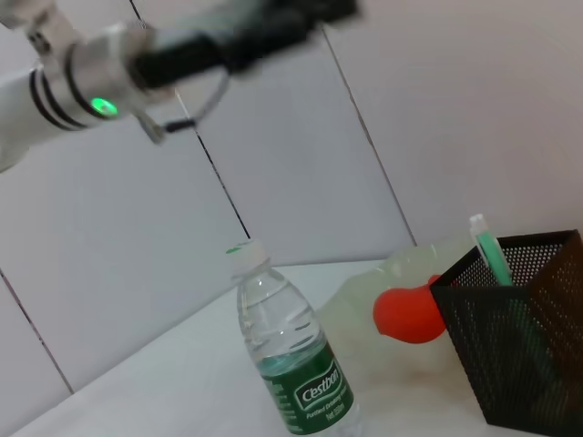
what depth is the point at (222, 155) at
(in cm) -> 102.2 centimetres
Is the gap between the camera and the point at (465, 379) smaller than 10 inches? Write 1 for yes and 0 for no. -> 0
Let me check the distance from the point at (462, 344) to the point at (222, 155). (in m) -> 0.726 metres
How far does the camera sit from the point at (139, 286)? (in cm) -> 96.4 centimetres
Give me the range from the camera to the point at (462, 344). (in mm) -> 371 millimetres
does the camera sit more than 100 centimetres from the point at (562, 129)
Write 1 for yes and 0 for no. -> 0
